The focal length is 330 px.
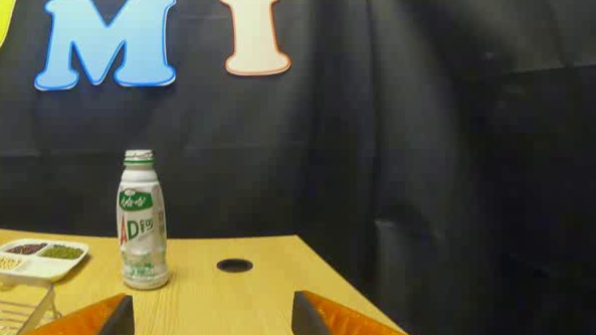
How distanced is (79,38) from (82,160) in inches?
13.90

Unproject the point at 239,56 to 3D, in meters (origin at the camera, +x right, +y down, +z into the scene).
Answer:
(-0.134, -0.316, 0.767)

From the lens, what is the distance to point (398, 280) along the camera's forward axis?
688 mm

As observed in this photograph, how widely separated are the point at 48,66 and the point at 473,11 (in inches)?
37.85

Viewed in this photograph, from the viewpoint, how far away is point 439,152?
2.121 ft

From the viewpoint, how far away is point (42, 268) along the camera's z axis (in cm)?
31.0

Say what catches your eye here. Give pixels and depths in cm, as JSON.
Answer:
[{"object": "divided tray", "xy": [37, 261], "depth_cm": 32.2}, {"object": "white bottle", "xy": [143, 222], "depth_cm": 34.8}]

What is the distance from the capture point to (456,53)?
1.924 feet

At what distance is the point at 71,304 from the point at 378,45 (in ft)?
2.923

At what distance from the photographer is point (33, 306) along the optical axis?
220mm

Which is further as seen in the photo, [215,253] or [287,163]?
[287,163]

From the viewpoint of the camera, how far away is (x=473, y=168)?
0.558 metres

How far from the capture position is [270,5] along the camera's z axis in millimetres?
803

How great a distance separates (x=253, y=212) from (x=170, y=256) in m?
0.306

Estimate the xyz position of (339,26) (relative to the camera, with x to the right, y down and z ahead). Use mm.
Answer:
(135, -446, 846)

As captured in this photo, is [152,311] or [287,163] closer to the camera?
[152,311]

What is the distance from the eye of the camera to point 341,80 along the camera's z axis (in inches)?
32.89

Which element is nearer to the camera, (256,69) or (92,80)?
(92,80)
